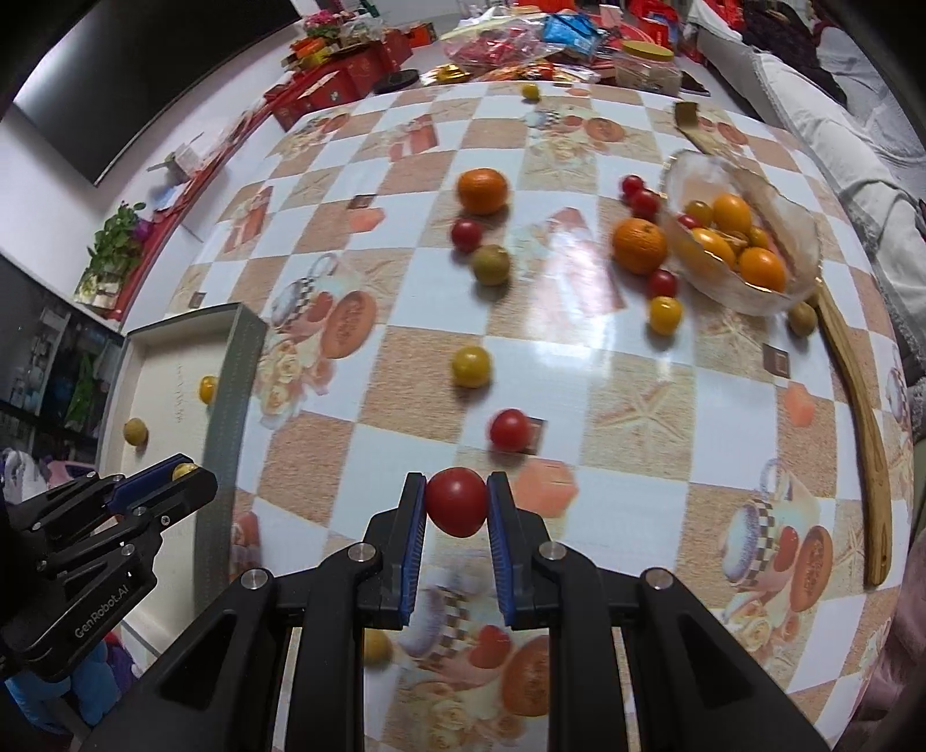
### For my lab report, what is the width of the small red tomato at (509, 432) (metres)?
0.02 m

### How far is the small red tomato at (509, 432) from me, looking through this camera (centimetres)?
17 cm

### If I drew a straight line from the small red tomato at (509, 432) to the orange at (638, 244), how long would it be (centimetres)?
13 cm

